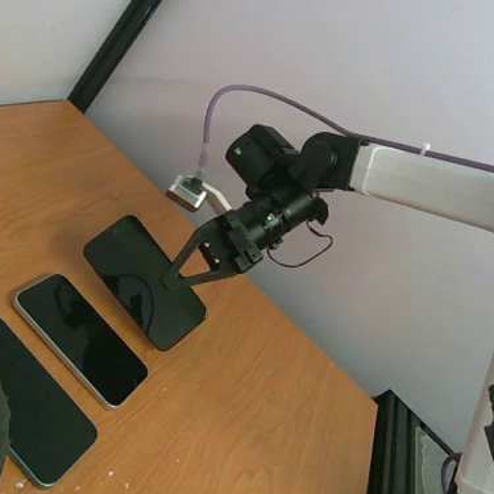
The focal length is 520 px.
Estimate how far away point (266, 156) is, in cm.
61.1
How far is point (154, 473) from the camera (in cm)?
46.4
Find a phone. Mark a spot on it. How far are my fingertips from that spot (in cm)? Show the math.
Where the fingertips would meet: at (245, 400), depth ~ 9.5 cm
Phone: at (55, 310), depth ~ 51.2 cm
Forward = object depth - fingertip depth = 51.2 - 9.5 = 41.7 cm
Right of the fingertips ~ -18.3 cm
Down from the fingertips ~ 6.3 cm
Straight-line distance = sqrt(forward**2 + right**2 + down**2) = sqrt(41.7**2 + (-18.3)**2 + 6.3**2) = 46.0 cm
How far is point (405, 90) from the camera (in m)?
0.737
